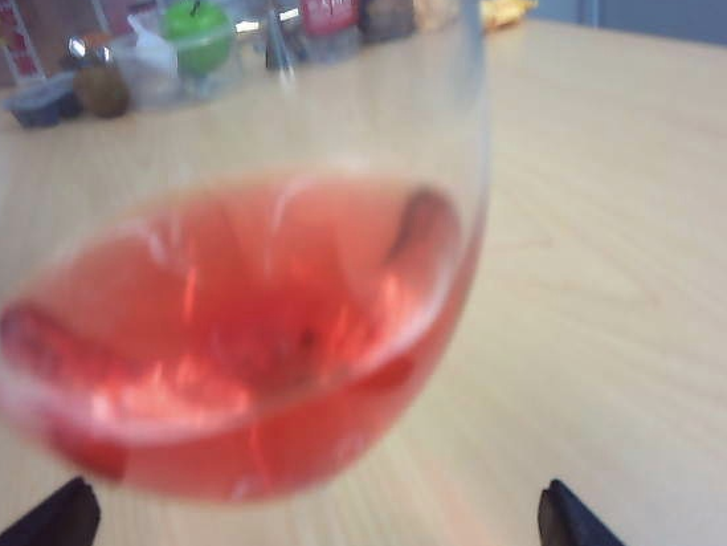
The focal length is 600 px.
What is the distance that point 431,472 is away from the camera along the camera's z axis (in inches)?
8.82

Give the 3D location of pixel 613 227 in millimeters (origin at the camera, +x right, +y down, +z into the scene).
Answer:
(148, -27, 354)

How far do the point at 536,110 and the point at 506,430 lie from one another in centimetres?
40.0

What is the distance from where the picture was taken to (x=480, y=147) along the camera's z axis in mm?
480

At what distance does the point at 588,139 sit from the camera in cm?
47.6

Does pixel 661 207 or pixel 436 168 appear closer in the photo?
pixel 661 207

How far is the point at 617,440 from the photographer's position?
22.3 cm

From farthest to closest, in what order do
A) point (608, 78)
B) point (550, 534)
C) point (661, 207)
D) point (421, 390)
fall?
point (608, 78) → point (661, 207) → point (421, 390) → point (550, 534)

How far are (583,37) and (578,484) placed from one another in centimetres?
71.5

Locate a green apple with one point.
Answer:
(197,16)

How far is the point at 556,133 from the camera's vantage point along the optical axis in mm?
502

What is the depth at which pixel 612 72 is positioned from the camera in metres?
0.626

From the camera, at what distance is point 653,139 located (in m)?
0.456

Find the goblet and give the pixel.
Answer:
(250,334)

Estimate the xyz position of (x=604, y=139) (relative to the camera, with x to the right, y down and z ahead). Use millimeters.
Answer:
(190, -105, 471)

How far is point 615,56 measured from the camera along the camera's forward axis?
67.6 cm

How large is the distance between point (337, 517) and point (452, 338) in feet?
0.347

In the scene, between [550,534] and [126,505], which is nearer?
[550,534]

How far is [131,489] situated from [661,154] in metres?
0.400
